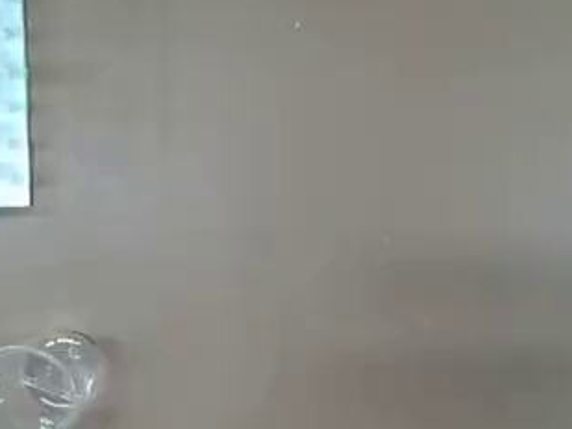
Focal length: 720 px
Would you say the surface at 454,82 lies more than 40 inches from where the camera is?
No

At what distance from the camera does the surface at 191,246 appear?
The range from the camera to the surface at 191,246 is 22.9 inches.

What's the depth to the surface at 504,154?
In camera coordinates, the surface at 504,154 has a depth of 22.9 inches.

